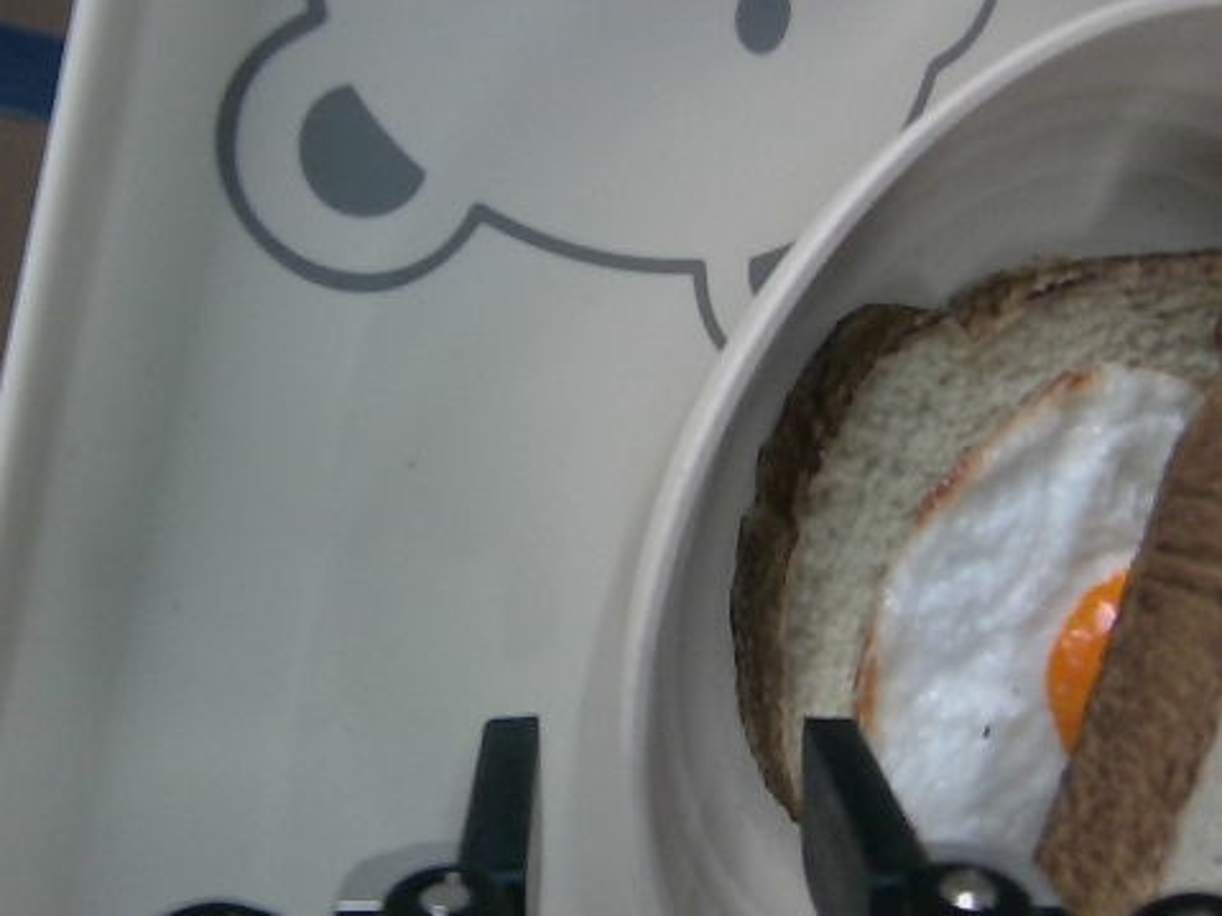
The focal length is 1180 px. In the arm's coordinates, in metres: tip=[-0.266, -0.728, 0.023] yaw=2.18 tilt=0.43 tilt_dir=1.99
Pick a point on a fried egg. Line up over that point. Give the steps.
Fried egg: pixel (998, 600)
Where the gripper would land: (598, 720)
Offset right in the image ~ 0.052 m
Offset up in the image ~ 0.020 m
Image right, in the arm's axes = (cos(yaw), sin(yaw)) = (cos(2.18), sin(2.18)) = (-0.572, 0.820)
Image up, in the arm's axes = (-sin(yaw), cos(yaw)) = (-0.820, -0.572)
Move = offset right * image right + offset up * image up = 0.052 * (-0.572, 0.820) + 0.020 * (-0.820, -0.572) = (-0.046, 0.031) m
New position = tip + move = (-0.266, -0.728) + (-0.046, 0.031) = (-0.312, -0.697) m
Distance to move = sqrt((-0.046)**2 + 0.031**2) = 0.055 m
Lined up to begin with (within 0.02 m)? 0.055 >= 0.02, so no
